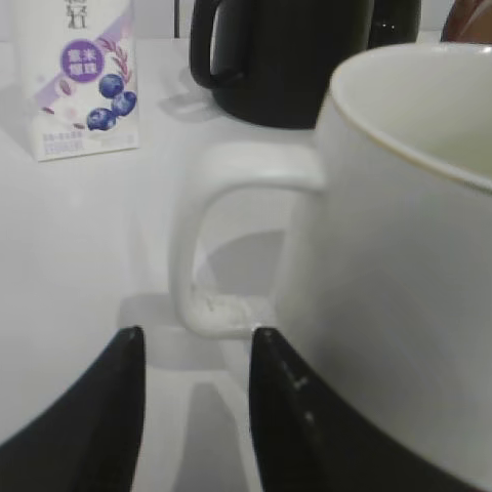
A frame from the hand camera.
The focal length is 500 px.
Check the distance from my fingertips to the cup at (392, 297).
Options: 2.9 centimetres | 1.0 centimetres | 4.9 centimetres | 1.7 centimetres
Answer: 4.9 centimetres
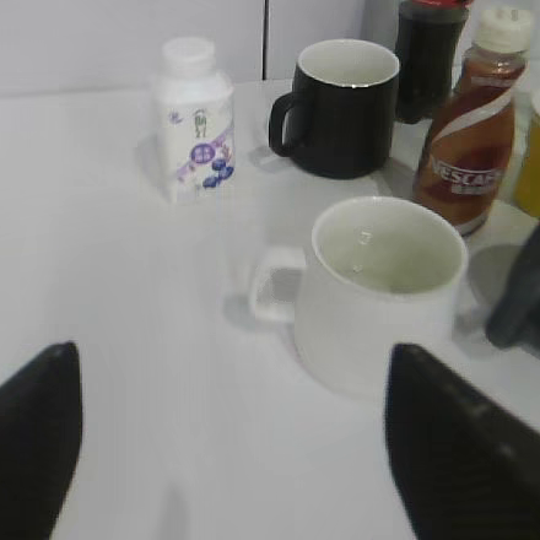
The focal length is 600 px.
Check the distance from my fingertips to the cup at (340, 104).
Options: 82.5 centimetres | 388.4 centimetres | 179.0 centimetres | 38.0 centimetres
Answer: 38.0 centimetres
